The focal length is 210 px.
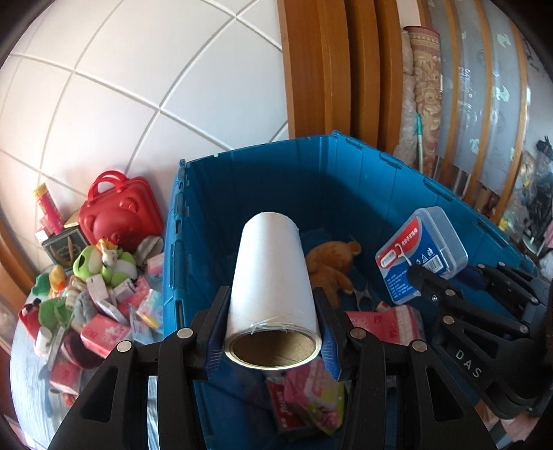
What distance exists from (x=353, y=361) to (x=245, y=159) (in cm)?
47.8

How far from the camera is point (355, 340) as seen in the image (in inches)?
2.77

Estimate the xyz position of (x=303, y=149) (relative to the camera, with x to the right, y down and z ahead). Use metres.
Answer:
(0.079, -0.221, 0.508)

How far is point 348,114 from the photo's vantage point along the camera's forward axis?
61.2cm

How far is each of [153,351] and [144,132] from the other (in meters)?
0.756

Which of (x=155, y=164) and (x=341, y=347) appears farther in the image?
(x=155, y=164)

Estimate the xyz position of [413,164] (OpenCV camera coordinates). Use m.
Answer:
(0.692, -0.352, 0.833)

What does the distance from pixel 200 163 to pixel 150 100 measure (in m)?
0.379

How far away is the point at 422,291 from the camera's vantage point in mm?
117

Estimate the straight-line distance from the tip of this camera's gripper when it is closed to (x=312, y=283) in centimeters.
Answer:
27.7

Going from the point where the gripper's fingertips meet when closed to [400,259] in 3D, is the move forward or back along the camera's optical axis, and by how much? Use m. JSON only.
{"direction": "forward", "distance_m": 0.023}

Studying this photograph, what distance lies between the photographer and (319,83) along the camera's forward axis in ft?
1.835

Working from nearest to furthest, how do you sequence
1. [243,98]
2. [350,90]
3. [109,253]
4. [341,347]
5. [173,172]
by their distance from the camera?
[341,347], [109,253], [350,90], [243,98], [173,172]

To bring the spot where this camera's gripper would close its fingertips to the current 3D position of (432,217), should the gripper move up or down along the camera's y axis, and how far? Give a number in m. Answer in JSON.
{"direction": "up", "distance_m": 0.048}

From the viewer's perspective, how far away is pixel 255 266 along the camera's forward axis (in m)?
0.111

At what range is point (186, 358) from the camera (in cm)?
6.4

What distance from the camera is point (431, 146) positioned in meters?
0.770

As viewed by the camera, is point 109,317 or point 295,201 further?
point 295,201

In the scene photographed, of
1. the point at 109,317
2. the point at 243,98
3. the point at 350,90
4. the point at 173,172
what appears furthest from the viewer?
the point at 173,172

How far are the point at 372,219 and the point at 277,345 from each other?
1.333ft

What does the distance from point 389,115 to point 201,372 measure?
3.044 ft

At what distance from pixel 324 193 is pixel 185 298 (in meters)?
0.518

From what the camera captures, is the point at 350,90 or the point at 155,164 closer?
the point at 350,90

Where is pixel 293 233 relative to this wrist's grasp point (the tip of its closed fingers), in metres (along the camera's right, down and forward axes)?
(0.015, -0.037, 0.013)

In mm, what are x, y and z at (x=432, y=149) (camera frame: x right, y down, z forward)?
(807, -435, 781)

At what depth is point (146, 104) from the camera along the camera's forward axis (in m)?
0.516

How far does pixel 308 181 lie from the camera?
56.3 centimetres
